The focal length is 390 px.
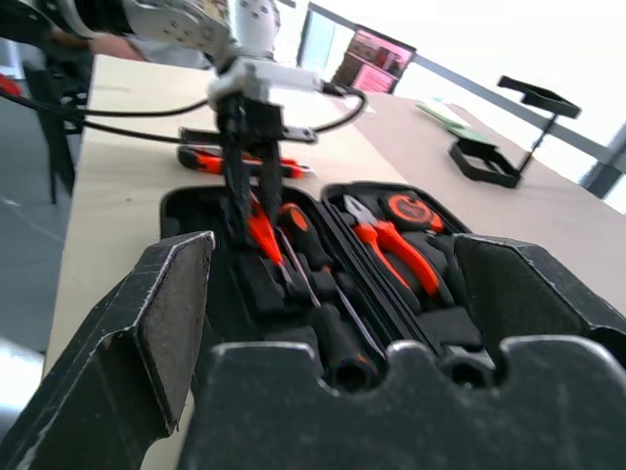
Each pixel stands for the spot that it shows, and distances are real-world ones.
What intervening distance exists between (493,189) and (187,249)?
1.955ft

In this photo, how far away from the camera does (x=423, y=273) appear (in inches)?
12.36

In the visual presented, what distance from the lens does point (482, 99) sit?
92.1 cm

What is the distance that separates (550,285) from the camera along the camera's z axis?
0.066 m

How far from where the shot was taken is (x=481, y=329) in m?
0.092

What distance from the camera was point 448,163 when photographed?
24.87 inches

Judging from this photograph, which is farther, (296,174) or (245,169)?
(296,174)

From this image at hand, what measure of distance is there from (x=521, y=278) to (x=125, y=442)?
0.248 ft

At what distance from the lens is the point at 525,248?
0.076 m

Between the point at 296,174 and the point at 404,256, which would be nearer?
the point at 404,256

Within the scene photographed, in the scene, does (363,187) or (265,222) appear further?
(363,187)

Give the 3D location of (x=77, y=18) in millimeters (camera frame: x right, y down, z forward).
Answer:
(-194, -180, 323)

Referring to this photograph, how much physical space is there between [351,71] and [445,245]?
901 millimetres

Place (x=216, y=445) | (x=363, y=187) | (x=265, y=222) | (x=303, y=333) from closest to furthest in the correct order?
(x=216, y=445)
(x=303, y=333)
(x=265, y=222)
(x=363, y=187)

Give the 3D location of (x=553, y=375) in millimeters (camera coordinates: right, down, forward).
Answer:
(30, 17, 46)

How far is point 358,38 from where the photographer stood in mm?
1108

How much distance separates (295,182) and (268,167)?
130 millimetres

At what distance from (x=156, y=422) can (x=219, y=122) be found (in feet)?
0.937

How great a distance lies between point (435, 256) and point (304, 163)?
22.1cm

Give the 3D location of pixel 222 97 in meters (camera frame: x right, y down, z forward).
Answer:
(-0.069, -0.109, 0.311)

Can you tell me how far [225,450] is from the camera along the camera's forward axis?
0.040 m

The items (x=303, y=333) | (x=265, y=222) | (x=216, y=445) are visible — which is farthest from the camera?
(x=265, y=222)

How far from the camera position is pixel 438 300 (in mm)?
300
